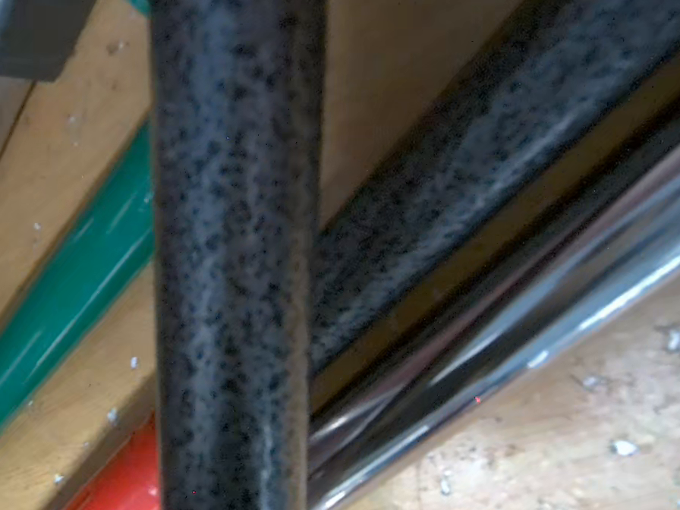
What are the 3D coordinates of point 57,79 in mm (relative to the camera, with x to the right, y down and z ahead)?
(-83, -49, 140)

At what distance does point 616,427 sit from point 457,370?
0.141ft

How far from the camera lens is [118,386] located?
0.506ft

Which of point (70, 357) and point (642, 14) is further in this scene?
point (70, 357)

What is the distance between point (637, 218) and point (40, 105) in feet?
0.488

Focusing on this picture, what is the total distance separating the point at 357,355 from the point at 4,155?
0.420 ft

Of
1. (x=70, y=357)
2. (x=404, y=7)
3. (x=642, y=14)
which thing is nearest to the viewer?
(x=642, y=14)

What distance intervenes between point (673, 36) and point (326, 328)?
0.068 metres

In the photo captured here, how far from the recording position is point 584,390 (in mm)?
124

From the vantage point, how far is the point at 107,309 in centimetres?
14.0

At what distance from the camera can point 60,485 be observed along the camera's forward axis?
170 millimetres

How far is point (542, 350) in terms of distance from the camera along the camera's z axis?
0.333ft

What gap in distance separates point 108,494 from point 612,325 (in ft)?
0.426

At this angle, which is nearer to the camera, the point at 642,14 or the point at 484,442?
the point at 642,14

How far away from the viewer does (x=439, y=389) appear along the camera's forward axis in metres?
0.106

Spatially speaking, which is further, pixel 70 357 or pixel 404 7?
pixel 70 357

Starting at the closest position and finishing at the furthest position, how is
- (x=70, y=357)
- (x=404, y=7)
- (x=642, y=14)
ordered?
(x=642, y=14), (x=404, y=7), (x=70, y=357)

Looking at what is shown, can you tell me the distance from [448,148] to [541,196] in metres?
0.019

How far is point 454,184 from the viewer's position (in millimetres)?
99

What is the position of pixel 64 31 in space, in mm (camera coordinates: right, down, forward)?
(-73, -56, 128)

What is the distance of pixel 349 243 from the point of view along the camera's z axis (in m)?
0.105

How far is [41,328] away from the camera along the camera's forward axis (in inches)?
5.38

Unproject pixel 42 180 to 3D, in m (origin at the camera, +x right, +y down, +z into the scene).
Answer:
(-0.094, -0.023, 0.148)
